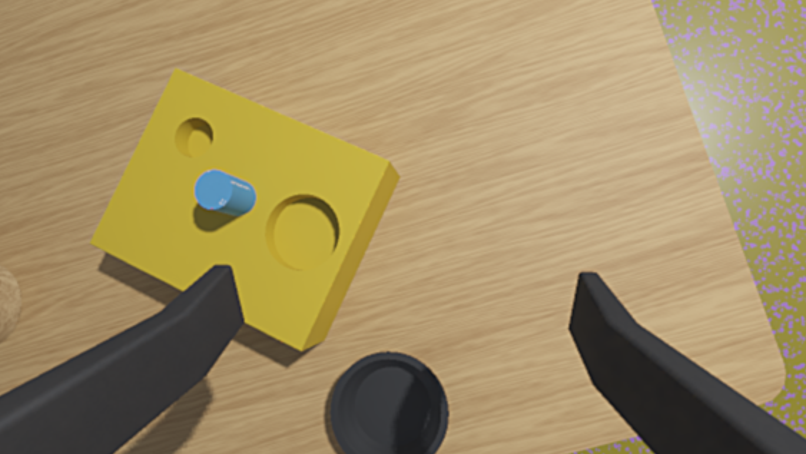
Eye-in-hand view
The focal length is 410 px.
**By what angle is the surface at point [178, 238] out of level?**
0 degrees

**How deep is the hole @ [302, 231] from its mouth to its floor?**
9 millimeters

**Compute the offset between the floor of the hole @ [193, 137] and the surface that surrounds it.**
10 millimeters

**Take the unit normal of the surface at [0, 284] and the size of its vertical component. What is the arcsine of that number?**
0 degrees

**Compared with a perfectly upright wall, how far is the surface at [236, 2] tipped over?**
90 degrees

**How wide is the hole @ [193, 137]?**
21 millimeters

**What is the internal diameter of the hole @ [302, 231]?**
38 millimeters

